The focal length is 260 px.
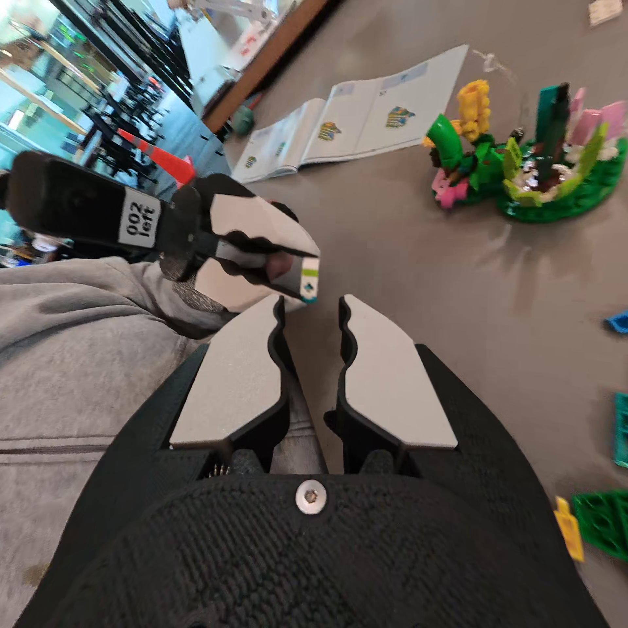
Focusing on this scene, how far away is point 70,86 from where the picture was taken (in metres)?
3.91

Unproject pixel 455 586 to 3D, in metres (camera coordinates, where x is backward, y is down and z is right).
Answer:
(-0.040, 0.041, 0.021)

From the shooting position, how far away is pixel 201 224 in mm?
190

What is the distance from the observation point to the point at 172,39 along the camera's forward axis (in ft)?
10.65

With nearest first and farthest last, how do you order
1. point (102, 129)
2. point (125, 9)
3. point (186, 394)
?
point (186, 394) → point (125, 9) → point (102, 129)

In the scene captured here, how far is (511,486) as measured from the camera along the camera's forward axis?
0.06 metres

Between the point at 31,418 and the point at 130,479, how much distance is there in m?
0.20

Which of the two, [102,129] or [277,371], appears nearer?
[277,371]

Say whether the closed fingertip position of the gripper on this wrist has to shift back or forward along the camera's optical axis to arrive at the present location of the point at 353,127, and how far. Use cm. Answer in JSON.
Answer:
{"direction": "forward", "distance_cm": 19.1}

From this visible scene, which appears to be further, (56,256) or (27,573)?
(56,256)

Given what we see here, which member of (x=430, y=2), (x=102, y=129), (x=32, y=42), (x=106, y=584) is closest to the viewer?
(x=106, y=584)

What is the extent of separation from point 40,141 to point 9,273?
20.157 ft

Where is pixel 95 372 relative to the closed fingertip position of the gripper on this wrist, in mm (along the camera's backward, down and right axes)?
(-66, 55, -174)

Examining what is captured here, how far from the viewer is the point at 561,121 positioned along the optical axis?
0.15m

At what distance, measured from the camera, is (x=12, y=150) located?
4.04 m

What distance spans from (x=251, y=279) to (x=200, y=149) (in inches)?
149.68

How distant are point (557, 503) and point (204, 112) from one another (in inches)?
30.58

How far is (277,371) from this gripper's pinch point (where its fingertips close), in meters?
0.07

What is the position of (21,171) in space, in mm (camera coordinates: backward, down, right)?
(-139, -76, -155)

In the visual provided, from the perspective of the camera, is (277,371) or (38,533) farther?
(38,533)

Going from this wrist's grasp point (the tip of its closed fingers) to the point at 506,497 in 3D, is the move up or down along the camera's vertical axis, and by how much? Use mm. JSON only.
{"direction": "down", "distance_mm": 45}

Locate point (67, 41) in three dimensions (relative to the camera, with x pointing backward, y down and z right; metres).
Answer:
(-3.649, -3.771, -3.418)

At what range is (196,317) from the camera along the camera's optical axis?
321 millimetres

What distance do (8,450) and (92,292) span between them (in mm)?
148

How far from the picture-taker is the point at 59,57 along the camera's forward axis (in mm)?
3693

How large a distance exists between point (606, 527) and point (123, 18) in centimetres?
164.5

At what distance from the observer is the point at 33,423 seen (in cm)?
17.6
